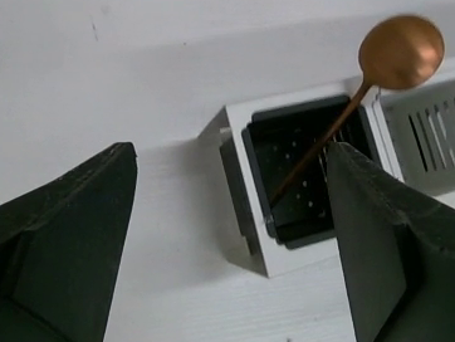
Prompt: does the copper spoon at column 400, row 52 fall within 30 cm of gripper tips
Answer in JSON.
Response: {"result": true}

